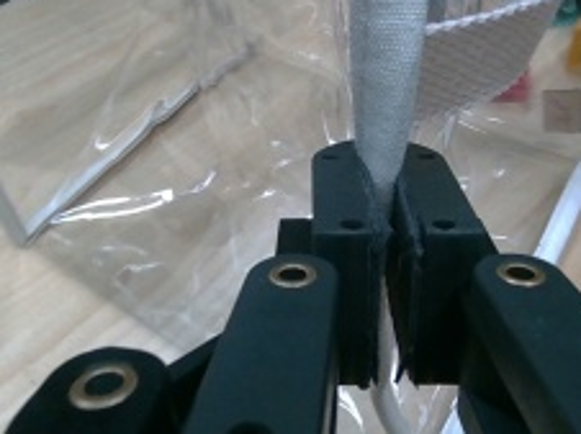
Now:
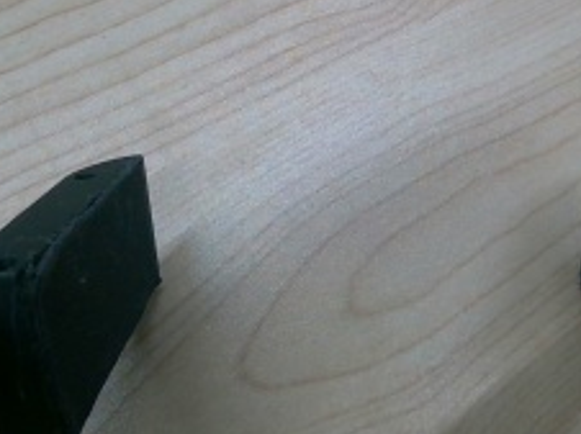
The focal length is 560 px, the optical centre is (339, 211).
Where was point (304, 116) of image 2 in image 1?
out of view
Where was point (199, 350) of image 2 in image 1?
out of view
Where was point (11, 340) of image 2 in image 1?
on the gripper
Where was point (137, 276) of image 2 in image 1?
on the gripper
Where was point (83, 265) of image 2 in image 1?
on the gripper
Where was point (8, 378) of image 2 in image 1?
on the gripper
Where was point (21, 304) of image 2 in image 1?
on the gripper
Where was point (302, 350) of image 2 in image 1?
out of view
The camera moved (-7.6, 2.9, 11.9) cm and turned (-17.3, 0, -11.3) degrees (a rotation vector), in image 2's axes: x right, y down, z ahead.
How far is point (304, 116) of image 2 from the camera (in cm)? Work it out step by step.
Same point in image 1: out of view, so can't triangulate
Depth ≈ 11.6 cm
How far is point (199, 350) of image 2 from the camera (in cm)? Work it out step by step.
Same point in image 1: out of view, so can't triangulate
Depth ≈ 9.6 cm
